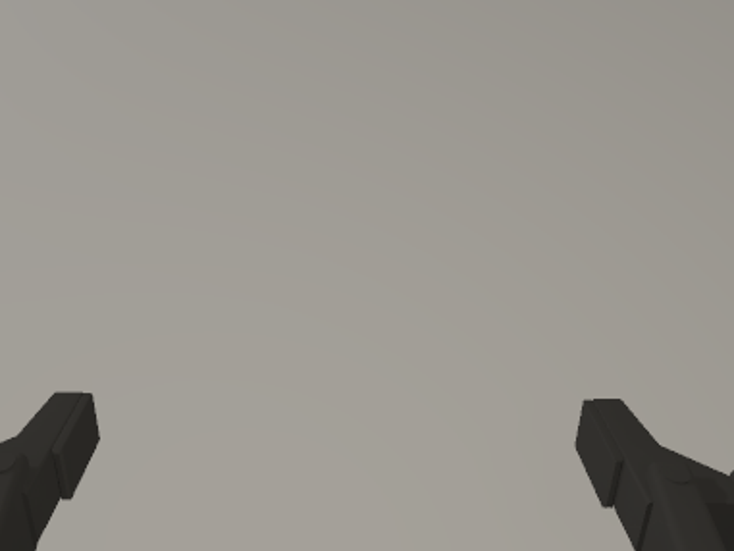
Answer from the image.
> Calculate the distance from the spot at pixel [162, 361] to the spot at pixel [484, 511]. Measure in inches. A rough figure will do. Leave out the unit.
4
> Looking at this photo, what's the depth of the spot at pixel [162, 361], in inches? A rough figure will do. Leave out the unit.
8
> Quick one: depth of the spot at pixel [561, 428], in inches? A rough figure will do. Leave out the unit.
7
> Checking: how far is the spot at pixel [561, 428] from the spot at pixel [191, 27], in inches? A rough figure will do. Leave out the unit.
8
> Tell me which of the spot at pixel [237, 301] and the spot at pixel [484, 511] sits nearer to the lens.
spot at pixel [484, 511]
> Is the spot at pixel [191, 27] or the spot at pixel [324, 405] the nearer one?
spot at pixel [324, 405]
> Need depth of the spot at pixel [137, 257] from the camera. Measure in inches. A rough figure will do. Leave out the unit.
9
